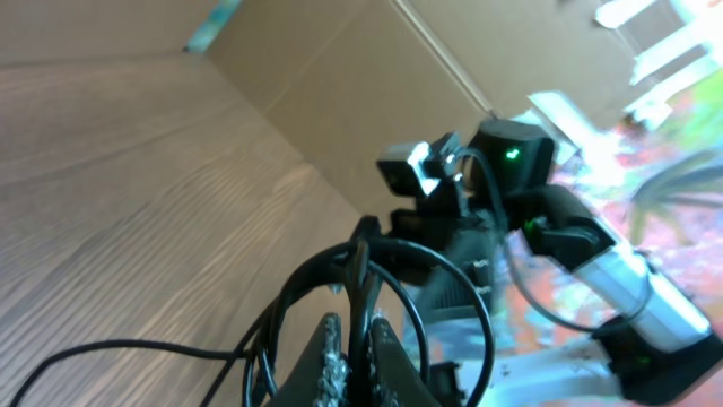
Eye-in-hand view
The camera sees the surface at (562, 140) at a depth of 88.8 cm.
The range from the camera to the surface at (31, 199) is 41.7 cm.
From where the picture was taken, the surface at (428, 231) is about 32.0 cm away.
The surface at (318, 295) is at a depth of 69.1 cm.
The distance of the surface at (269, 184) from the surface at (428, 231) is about 54.9 cm.
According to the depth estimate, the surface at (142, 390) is 38.4 cm from the camera.
